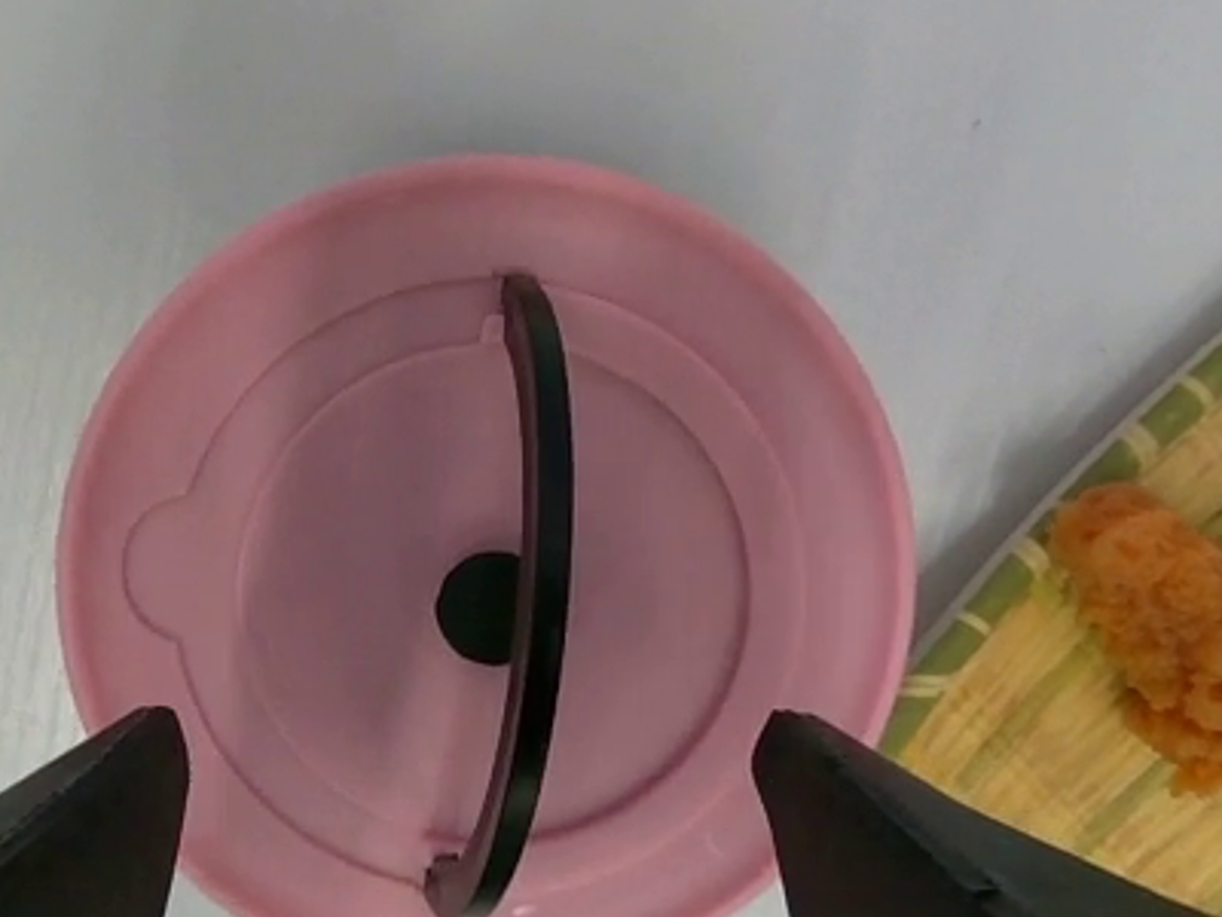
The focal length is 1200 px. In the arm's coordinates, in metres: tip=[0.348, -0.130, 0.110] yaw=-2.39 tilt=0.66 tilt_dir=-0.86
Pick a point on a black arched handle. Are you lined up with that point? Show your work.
Black arched handle: pixel (468, 881)
Going straight down, the gripper lands at: (481, 749)
Gap right in the image ≈ -0.002 m
Gap up in the image ≈ -0.015 m
Image right, in the arm's axes = (cos(yaw), sin(yaw)) = (cos(-2.39), sin(-2.39)) = (-0.731, -0.683)
Image up, in the arm's axes = (-sin(yaw), cos(yaw)) = (0.683, -0.731)
Move = gap right · image right + gap up · image up = -0.002 · (-0.731, -0.683) + (-0.015) · (0.683, -0.731) = (-0.009, 0.012) m
Goal = tip + move = (0.348, -0.130) + (-0.009, 0.012) = (0.339, -0.118) m
Length of the move = √((-0.009)² + 0.012²) = 0.015 m
Lined up (within 0.02 m)? 0.015 < 0.02, so yes
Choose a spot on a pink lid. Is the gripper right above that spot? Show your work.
Pink lid: pixel (297, 453)
Going straight down, the gripper lands at: (481, 749)
Gap right in the image ≈ -0.026 m
Gap up in the image ≈ 0.034 m
Image right, in the arm's axes = (cos(yaw), sin(yaw)) = (cos(-2.39), sin(-2.39)) = (-0.731, -0.683)
Image up, in the arm's axes = (-sin(yaw), cos(yaw)) = (0.683, -0.731)
Move = gap right · image right + gap up · image up = -0.026 · (-0.731, -0.683) + 0.034 · (0.683, -0.731) = (0.042, -0.007) m
Goal = tip + move = (0.348, -0.130) + (0.042, -0.007) = (0.390, -0.137) m
Length of the move = √(0.042² + (-0.007)²) = 0.043 m
Lined up (within 0.02 m)? 0.043 ≥ 0.02, so no
